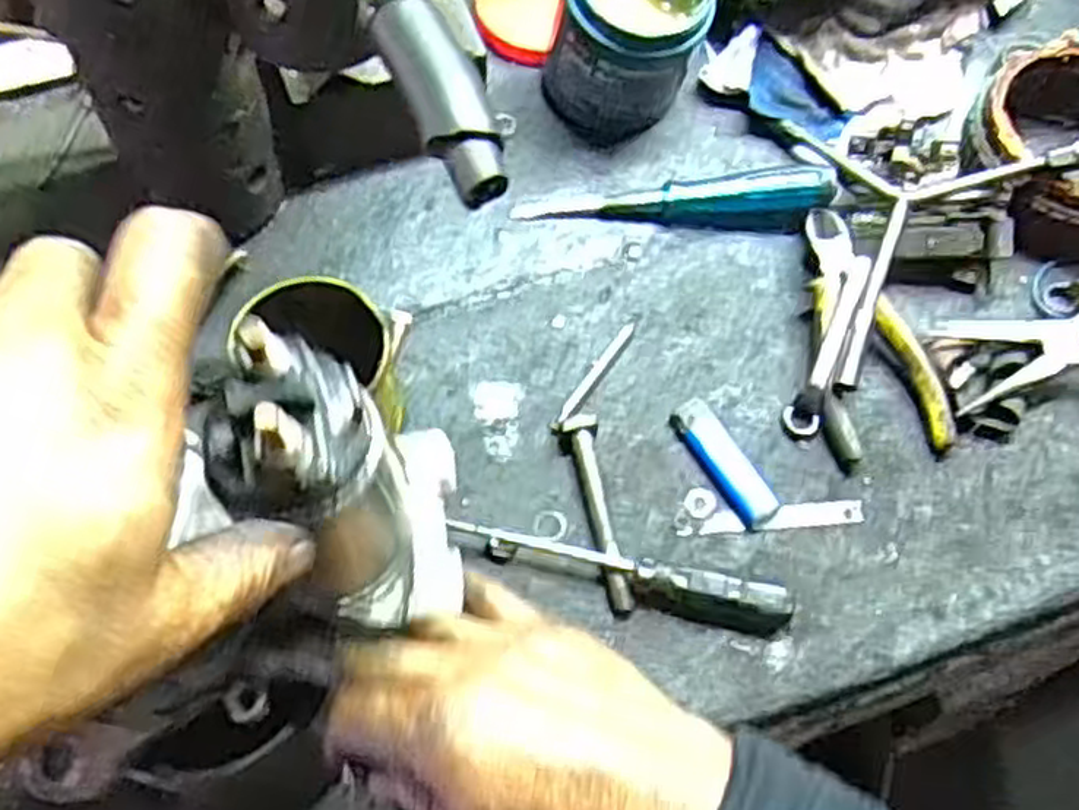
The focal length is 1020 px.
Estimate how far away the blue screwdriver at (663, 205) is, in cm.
63.0
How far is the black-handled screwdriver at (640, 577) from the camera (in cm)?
54.9
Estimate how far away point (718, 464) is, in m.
0.580
